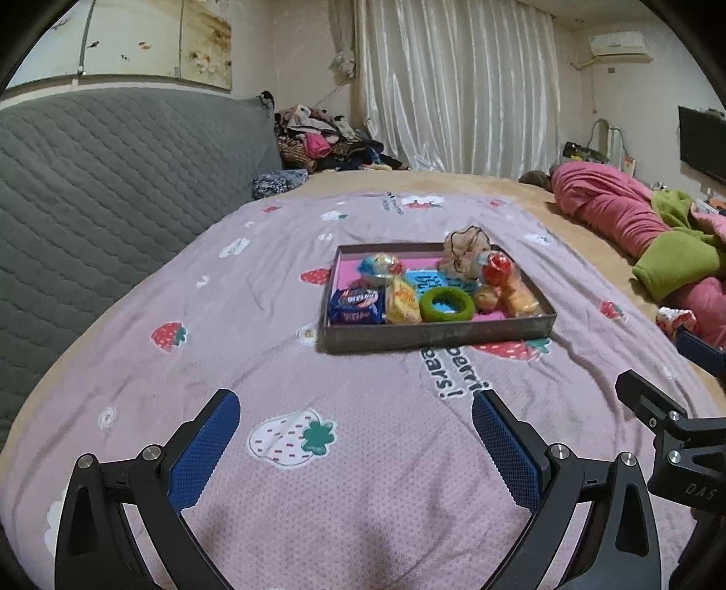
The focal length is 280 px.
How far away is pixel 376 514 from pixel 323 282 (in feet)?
1.153

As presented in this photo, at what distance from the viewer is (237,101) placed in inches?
45.11

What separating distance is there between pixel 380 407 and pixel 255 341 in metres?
0.175

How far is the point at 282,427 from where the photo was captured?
0.231m

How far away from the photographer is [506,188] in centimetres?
116.8

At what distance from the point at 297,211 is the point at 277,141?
1177 millimetres

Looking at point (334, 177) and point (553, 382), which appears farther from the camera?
point (334, 177)

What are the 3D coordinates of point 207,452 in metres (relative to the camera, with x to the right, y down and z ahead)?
(-0.053, 0.049, 0.078)

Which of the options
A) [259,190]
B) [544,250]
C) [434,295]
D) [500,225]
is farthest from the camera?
[259,190]

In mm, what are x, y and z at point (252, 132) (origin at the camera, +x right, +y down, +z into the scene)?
(-558, -937, 1178)

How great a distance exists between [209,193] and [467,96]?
252.2 centimetres

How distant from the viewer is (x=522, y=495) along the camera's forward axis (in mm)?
61

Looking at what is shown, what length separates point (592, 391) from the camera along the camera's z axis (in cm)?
22.1

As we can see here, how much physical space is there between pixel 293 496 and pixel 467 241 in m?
0.441

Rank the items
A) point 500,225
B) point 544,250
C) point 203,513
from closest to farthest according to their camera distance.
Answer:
point 203,513
point 544,250
point 500,225

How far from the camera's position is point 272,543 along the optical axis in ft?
0.463

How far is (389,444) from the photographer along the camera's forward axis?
0.707ft

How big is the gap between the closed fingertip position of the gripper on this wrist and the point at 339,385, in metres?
0.156

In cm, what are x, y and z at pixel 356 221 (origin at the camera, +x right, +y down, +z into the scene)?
(-0.6, -21.9, 66.4)

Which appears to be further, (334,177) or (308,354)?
(334,177)

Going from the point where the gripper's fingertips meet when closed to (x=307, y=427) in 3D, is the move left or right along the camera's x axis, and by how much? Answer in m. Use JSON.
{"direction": "left", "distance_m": 0.046}

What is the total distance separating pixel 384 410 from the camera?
24.8 cm

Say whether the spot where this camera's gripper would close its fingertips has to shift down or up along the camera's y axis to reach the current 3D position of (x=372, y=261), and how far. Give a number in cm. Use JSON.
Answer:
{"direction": "up", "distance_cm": 10.7}

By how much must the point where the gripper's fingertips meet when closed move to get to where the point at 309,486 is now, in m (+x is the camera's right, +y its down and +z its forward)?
(-0.038, 0.101, 0.054)

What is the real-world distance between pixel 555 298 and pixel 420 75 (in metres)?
2.583

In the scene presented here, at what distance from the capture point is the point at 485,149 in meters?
2.241

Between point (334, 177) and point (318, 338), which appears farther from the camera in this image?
point (334, 177)
